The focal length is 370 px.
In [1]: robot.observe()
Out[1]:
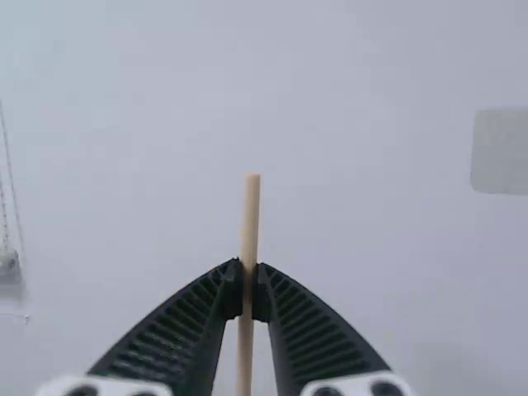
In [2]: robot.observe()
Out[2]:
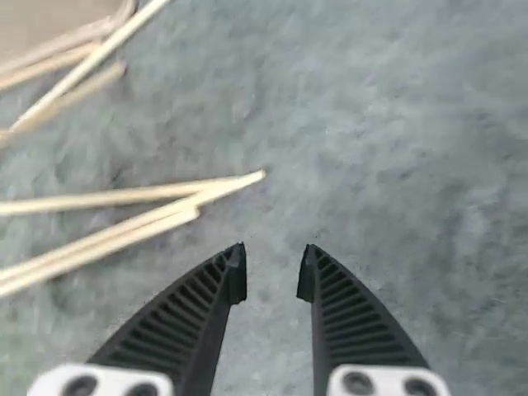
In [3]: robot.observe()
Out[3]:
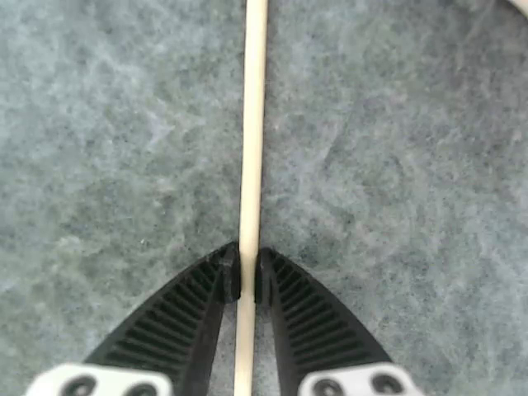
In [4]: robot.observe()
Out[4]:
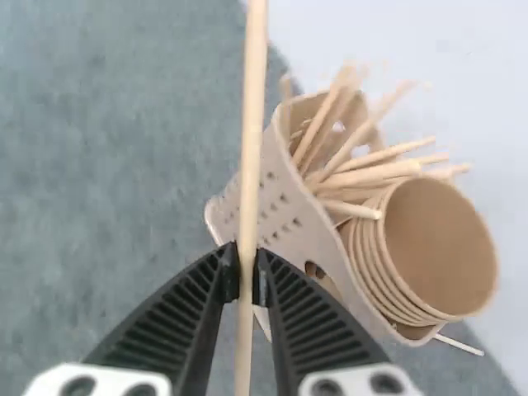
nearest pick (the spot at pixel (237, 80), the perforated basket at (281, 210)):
perforated basket at (281, 210)
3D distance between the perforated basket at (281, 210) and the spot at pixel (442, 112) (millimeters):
213
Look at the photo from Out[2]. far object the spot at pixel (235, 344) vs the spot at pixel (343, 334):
spot at pixel (235, 344)
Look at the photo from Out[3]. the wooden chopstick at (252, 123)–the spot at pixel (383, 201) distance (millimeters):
48
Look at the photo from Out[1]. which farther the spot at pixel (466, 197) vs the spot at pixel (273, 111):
spot at pixel (273, 111)
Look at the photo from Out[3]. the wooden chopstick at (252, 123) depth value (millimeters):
106
